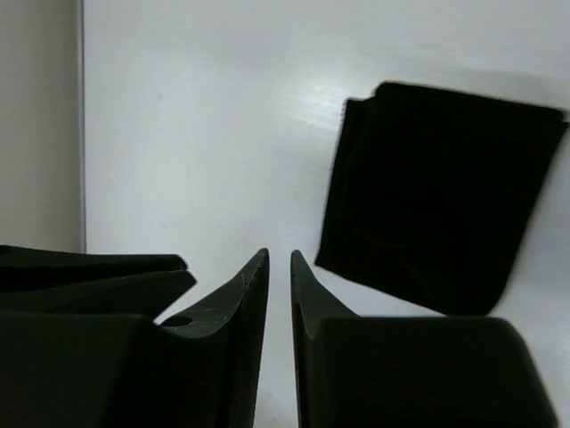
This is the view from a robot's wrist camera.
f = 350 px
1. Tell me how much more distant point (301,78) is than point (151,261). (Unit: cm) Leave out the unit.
15.9
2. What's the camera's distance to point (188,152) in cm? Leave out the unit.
42.5
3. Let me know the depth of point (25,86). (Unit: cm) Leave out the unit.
49.4
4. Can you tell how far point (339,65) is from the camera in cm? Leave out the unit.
31.3
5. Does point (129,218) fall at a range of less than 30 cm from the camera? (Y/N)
N
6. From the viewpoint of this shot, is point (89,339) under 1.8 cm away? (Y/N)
N
